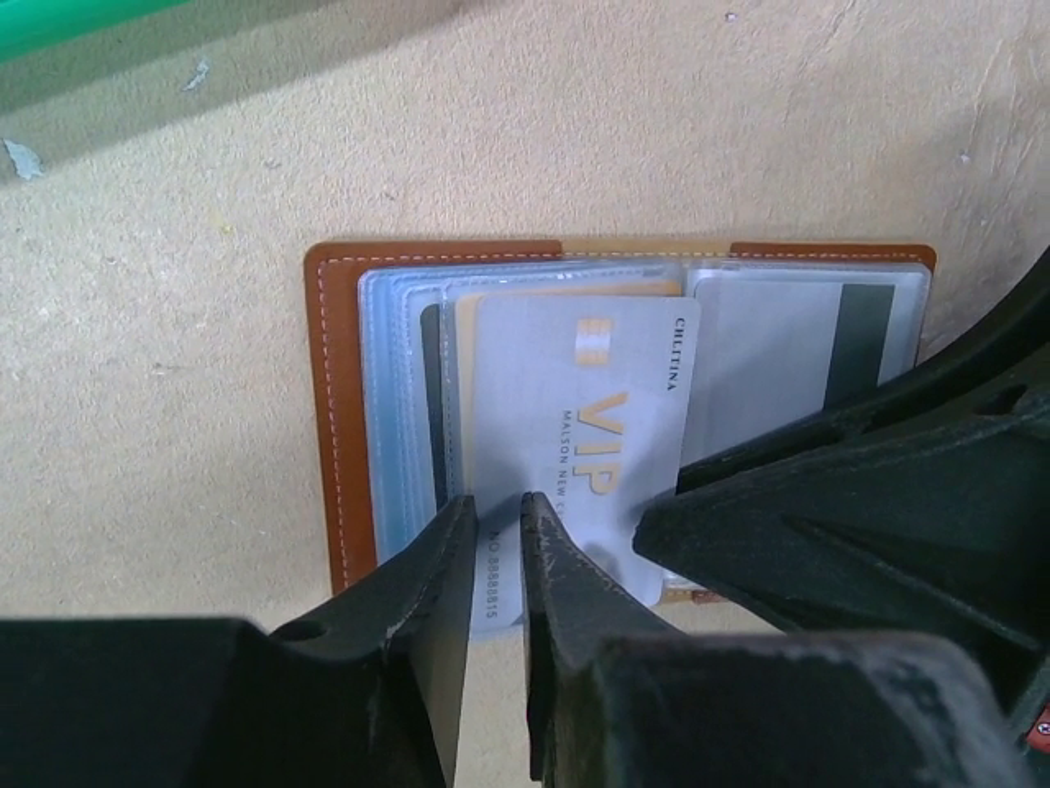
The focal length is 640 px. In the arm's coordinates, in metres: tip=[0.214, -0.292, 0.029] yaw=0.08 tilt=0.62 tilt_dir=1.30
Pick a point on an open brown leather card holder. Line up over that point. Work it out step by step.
Open brown leather card holder: pixel (337, 412)
Going straight down, the gripper lands at: (496, 503)
Offset right in the picture ≈ -0.034 m
Offset up in the picture ≈ 0.021 m
Picture right, in the arm's axes = (cos(yaw), sin(yaw)) = (cos(0.08), sin(0.08)) = (0.997, 0.080)
Picture up, in the arm's axes = (-sin(yaw), cos(yaw)) = (-0.080, 0.997)
Move = offset right × picture right + offset up × picture up = -0.034 × (0.997, 0.080) + 0.021 × (-0.080, 0.997) = (-0.036, 0.018) m
Goal = tip + move = (0.214, -0.292) + (-0.036, 0.018) = (0.178, -0.274) m
Length of the move = √((-0.036)² + 0.018²) = 0.040 m
Lined up before moving (within 0.02 m)? 0.040 ≥ 0.02, so no
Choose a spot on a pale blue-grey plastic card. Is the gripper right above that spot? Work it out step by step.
Pale blue-grey plastic card: pixel (575, 412)
Going straight down, the gripper lands at: (496, 503)
Offset right in the picture ≈ 0.020 m
Offset up in the picture ≈ 0.020 m
Picture right, in the arm's axes = (cos(yaw), sin(yaw)) = (cos(0.08), sin(0.08)) = (0.997, 0.080)
Picture up, in the arm's axes = (-sin(yaw), cos(yaw)) = (-0.080, 0.997)
Move = offset right × picture right + offset up × picture up = 0.020 × (0.997, 0.080) + 0.020 × (-0.080, 0.997) = (0.018, 0.022) m
Goal = tip + move = (0.214, -0.292) + (0.018, 0.022) = (0.232, -0.270) m
Length of the move = √(0.018² + 0.022²) = 0.028 m
Lined up (within 0.02 m)? 0.028 ≥ 0.02, so no
